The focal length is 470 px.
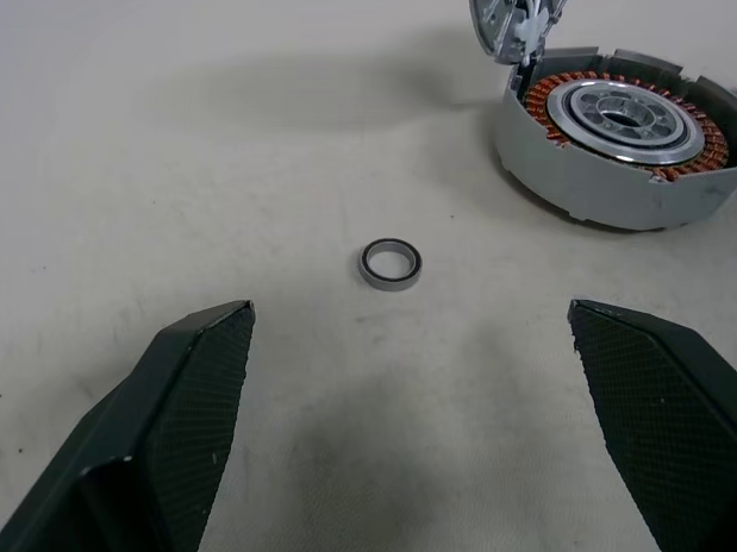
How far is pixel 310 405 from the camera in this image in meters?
0.120

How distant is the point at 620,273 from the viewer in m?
0.156

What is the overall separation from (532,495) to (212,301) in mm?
101

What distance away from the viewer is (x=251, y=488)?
4.23 inches

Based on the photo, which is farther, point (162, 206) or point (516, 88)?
point (516, 88)

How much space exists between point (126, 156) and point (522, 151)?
0.150 m

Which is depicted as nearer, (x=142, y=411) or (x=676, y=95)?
(x=142, y=411)

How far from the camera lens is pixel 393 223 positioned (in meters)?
0.165

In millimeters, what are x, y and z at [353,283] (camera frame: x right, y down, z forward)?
(-5, 2, 146)

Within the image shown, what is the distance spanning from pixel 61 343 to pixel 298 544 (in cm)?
8.5

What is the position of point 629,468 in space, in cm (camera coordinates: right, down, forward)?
(4.5, 3.4, 8.0)

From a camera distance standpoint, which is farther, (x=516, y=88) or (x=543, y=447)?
(x=516, y=88)

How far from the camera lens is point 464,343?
13.5 centimetres

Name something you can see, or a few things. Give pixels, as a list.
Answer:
- tiny ring washer (388, 264)

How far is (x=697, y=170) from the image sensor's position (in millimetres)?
161

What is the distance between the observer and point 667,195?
15.2 cm

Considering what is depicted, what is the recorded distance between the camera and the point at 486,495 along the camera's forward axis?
11.0 centimetres

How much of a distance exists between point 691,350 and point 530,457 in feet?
0.184
